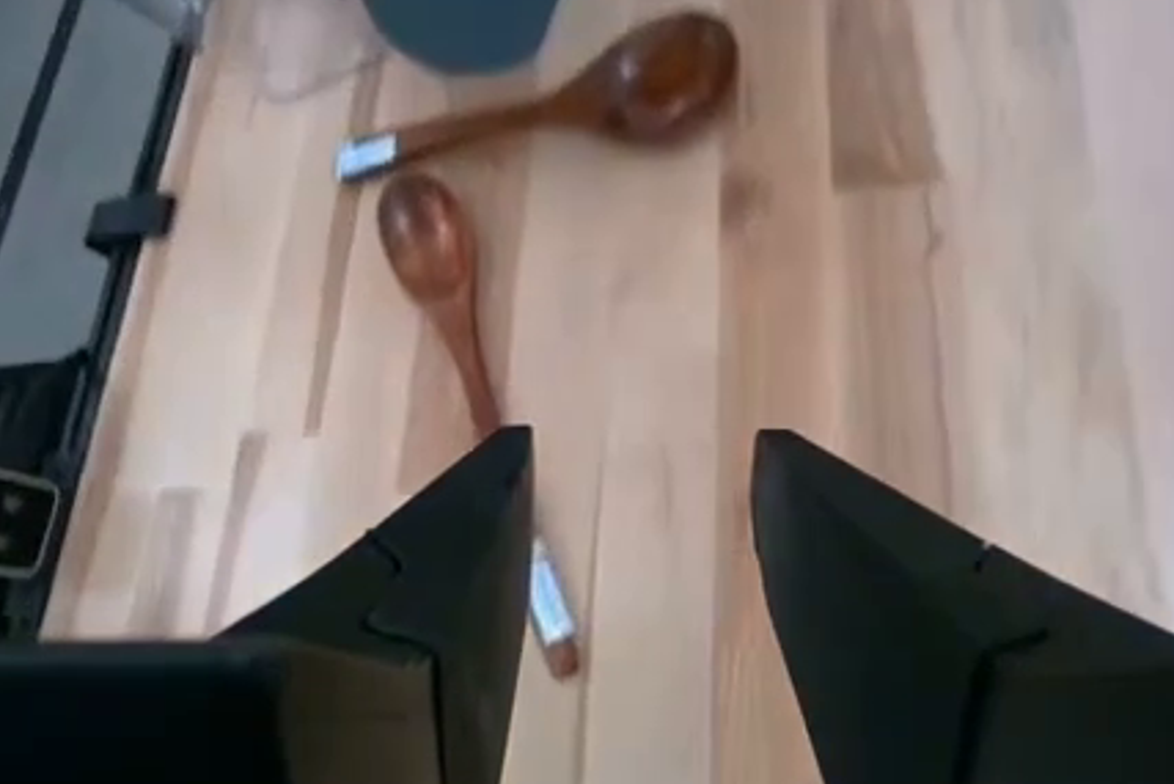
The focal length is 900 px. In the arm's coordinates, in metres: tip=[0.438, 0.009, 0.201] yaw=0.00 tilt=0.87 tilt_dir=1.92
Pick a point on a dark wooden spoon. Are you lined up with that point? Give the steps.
Dark wooden spoon: at (644, 97)
Spot straight below the gripper: (838, 634)
Error right in the picture ≈ -0.049 m
Error up in the picture ≈ 0.208 m
Picture right, in the arm's axes = (cos(yaw), sin(yaw)) = (cos(0.00), sin(0.00)) = (1.000, 0.000)
Picture up, in the arm's axes = (-sin(yaw), cos(yaw)) = (0.000, 1.000)
Move = error right × picture right + error up × picture up = -0.049 × (1.000, 0.000) + 0.208 × (0.000, 1.000) = (-0.049, 0.208) m
Goal = tip + move = (0.438, 0.009) + (-0.049, 0.208) = (0.389, 0.217) m
Distance to move = √((-0.049)² + 0.208²) = 0.214 m
Lined up (within 0.02 m)? 0.214 ≥ 0.02, so no
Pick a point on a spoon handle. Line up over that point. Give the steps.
Spoon handle: at (380, 152)
Spot straight below the gripper: (838, 634)
Error right in the picture ≈ -0.182 m
Error up in the picture ≈ 0.222 m
Picture right, in the arm's axes = (cos(yaw), sin(yaw)) = (cos(0.00), sin(0.00)) = (1.000, 0.000)
Picture up, in the arm's axes = (-sin(yaw), cos(yaw)) = (0.000, 1.000)
Move = error right × picture right + error up × picture up = -0.182 × (1.000, 0.000) + 0.222 × (0.000, 1.000) = (-0.182, 0.222) m
Goal = tip + move = (0.438, 0.009) + (-0.182, 0.222) = (0.256, 0.231) m
Distance to move = √((-0.182)² + 0.222²) = 0.287 m
Lined up to begin with (within 0.02 m)? 0.287 ≥ 0.02, so no
